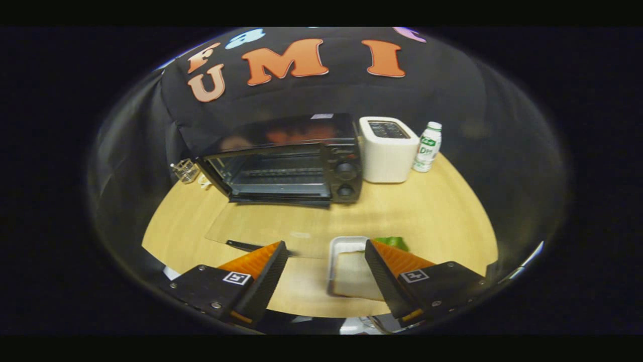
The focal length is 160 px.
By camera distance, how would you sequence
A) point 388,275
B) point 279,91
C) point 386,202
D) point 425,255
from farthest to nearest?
point 279,91
point 386,202
point 425,255
point 388,275

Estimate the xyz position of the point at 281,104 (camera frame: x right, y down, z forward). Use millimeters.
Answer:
(-185, -393, 579)

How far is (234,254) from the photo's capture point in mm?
318

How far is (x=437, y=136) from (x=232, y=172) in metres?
0.571

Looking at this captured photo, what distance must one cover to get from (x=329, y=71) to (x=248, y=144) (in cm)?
44.1

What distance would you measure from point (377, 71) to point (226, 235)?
2.523 feet

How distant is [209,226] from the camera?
38.7cm

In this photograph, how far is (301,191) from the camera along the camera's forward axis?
399mm

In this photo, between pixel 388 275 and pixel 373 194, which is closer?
pixel 388 275

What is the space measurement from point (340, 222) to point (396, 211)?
136 millimetres

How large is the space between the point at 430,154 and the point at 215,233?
654mm

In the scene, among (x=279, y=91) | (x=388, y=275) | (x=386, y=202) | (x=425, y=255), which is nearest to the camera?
(x=388, y=275)

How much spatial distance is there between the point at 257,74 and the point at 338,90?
329 millimetres

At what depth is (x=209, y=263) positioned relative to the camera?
30.0 centimetres

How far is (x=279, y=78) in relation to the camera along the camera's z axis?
470 mm

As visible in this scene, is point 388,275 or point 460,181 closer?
point 388,275

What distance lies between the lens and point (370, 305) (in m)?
0.223

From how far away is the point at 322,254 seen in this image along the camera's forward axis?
305 millimetres

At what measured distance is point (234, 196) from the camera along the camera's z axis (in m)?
0.417

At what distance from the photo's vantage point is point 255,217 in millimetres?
397

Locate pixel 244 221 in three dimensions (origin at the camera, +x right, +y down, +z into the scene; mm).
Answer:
(-214, 102, 390)

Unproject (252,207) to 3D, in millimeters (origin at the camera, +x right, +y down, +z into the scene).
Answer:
(-202, 64, 422)

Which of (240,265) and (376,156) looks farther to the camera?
(376,156)
